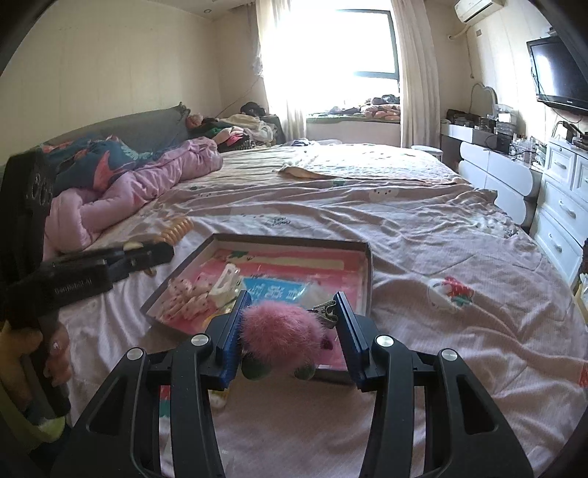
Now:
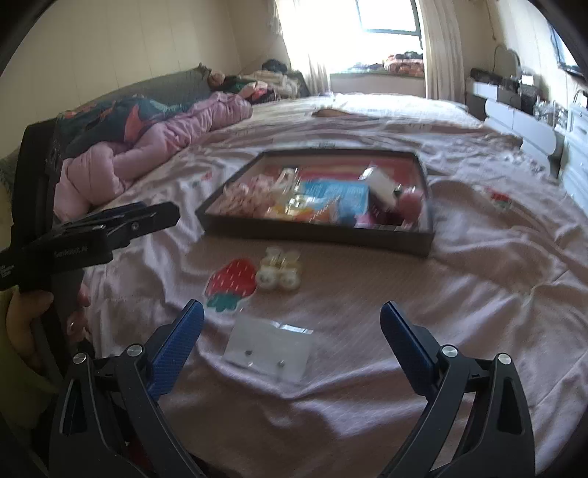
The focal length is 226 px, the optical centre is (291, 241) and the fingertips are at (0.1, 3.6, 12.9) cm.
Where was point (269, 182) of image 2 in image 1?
[210, 282]
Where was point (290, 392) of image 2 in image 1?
out of view
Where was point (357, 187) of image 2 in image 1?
[298, 291]
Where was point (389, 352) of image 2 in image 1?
[295, 474]
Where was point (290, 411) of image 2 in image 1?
out of view
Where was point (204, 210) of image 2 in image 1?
[147, 310]
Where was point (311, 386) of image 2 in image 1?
out of view
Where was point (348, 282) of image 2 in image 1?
[268, 409]
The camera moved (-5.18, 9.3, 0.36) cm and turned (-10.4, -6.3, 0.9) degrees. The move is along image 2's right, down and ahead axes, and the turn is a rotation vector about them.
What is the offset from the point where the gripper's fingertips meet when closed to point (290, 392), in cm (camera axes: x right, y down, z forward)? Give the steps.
Same point in image 1: out of view, so can't triangulate
Depth by eye: about 12.8 cm
Right of the camera: about -0.1 cm
Down from the camera: about 10.2 cm
From the fingertips = (right, down, depth) - fingertips = (-0.1, 10.2, 12.8) - (0.1, 3.6, 12.9) = (-0.2, 6.6, -0.1) cm
Between the fingers? no
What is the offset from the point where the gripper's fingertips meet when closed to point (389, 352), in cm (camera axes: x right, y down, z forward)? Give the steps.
Same point in image 1: (295, 474)
Lens distortion: too large to triangulate
Depth by eye: about 14.1 cm
Right of the camera: about 7.2 cm
Down from the camera: about 8.2 cm
From the fingertips = (right, down, depth) - fingertips = (7.2, 8.2, 14.1) - (0.1, 3.6, 12.9) = (7.1, 4.6, 1.2) cm
Between the fingers? no
